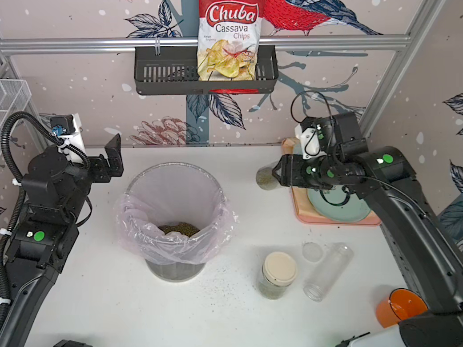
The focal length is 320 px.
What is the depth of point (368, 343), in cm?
60.0
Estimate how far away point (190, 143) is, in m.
1.282
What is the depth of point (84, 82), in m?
1.080
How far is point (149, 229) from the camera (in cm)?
71.4
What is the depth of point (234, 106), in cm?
118.0
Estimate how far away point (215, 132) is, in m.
1.252
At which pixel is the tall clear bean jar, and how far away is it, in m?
(313, 290), 0.850 m
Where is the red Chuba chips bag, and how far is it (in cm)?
(227, 49), 89.0 cm
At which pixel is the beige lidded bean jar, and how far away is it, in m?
(279, 269), 0.771 m
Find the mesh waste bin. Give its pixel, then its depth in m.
(179, 271), 0.850 m
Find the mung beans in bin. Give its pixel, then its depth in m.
(183, 228), 0.997 m
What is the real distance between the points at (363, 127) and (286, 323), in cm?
78.1
